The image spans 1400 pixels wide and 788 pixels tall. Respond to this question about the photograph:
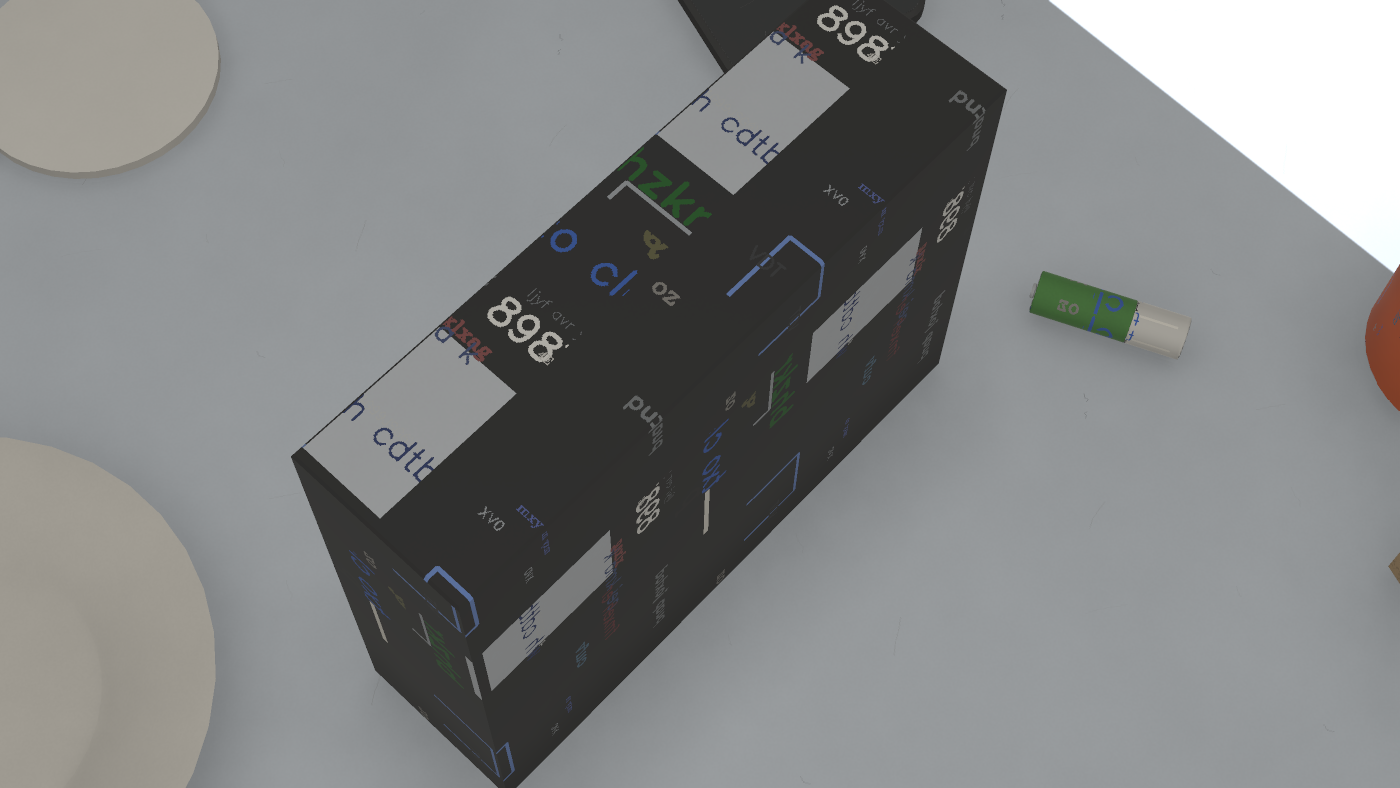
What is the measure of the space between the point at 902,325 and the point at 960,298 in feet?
0.270

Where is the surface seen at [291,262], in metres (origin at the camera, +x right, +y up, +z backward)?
(-0.135, 0.043, -0.679)

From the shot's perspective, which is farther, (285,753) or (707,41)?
(707,41)

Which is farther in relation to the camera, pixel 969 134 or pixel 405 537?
pixel 969 134

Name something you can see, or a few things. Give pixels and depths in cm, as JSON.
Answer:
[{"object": "battery", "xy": [1109, 315], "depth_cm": 65.9}]

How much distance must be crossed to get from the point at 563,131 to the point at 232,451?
15.7 cm

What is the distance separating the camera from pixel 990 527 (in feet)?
2.099

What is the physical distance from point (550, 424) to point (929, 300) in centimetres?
16.2

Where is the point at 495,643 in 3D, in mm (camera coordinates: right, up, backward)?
(-49, -60, -498)

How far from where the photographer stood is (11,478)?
2.063 feet

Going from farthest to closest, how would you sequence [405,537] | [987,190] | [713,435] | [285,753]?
[987,190] > [285,753] > [713,435] > [405,537]

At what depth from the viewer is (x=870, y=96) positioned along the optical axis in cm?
52.6

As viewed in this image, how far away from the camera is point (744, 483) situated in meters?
0.578

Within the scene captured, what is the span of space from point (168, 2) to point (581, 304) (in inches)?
11.68

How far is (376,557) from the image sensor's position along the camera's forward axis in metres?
0.489

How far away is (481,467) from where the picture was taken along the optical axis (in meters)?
0.478

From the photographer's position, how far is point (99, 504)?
24.59 inches

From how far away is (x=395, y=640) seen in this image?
0.552 m
